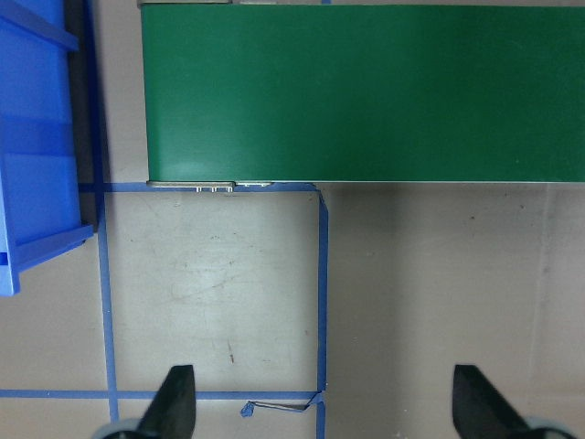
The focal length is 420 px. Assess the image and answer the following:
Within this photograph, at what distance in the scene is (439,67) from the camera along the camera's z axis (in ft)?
1.20

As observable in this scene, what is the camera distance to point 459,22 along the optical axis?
14.18 inches

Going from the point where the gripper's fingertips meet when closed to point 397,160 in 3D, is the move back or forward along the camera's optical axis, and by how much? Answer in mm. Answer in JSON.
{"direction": "forward", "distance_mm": 215}

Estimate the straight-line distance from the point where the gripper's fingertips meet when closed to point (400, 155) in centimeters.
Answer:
25.8

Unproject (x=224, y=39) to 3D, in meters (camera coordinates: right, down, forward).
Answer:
(-0.060, -0.155, 0.362)

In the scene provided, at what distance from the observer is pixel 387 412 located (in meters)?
0.49

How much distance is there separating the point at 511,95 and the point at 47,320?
523 millimetres

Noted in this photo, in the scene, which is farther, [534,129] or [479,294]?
[479,294]

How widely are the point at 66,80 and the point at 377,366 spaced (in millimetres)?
445

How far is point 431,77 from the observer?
36.7 centimetres

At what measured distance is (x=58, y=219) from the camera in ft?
1.33

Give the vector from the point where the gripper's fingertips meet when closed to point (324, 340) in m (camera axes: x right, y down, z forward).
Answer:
(0.021, 0.076, 0.315)

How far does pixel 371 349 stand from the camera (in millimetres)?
477

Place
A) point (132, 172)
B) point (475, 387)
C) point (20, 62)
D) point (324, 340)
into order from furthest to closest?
point (324, 340)
point (132, 172)
point (20, 62)
point (475, 387)

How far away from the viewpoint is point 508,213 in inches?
17.86

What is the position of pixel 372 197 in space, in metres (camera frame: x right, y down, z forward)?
(0.082, -0.026, 0.450)

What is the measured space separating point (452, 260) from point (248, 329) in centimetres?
23.8

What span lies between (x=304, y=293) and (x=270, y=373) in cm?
10.2

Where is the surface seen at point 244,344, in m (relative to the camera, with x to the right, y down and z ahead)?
(-0.056, 0.138, 0.475)

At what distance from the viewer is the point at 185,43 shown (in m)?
0.36

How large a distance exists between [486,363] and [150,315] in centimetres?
38.2

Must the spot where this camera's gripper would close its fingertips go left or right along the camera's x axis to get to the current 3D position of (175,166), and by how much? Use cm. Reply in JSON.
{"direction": "left", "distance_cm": 11.8}

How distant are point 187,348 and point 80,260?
0.15 m

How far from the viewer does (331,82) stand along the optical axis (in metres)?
0.37

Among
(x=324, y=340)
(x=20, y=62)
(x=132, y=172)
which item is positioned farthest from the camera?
(x=324, y=340)

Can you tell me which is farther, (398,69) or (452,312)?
(452,312)
